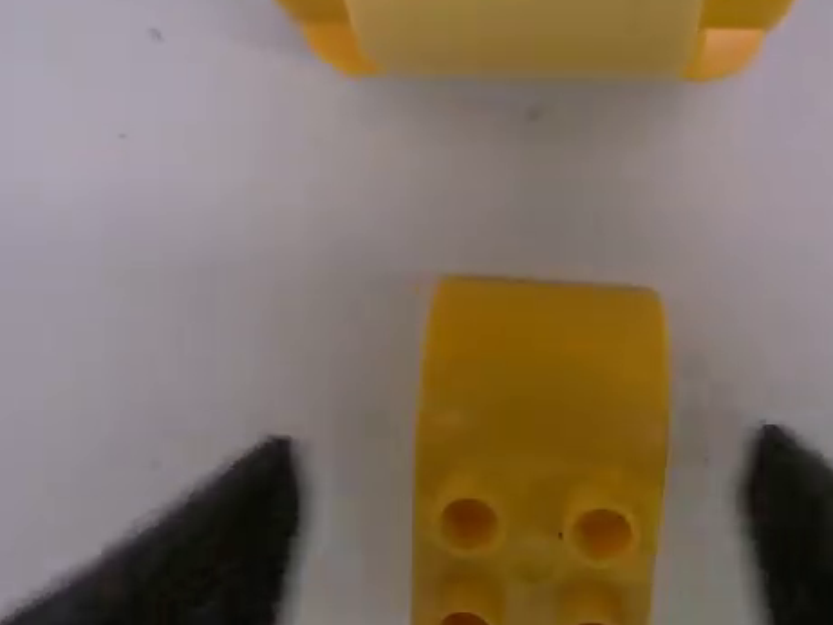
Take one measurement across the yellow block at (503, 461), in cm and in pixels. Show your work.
Physical size ≈ 3.0 cm
Opposite edges: (416, 458), (663, 468)
Size in the image = √((663 − 416)² + (468 − 458)²) = 247 px
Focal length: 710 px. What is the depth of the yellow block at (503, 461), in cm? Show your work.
Distance from the camera = focal length × physical size ÷ size in the image = 710 × 3.0 ÷ 247 = 8.6 cm
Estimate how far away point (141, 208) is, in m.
0.105
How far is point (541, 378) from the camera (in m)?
0.086
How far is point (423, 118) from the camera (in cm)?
10.0
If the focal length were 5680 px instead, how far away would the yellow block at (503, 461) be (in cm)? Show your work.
Distance from the camera = focal length × physical size ÷ size in the image = 5680 × 3.0 ÷ 247 = 69.0 cm
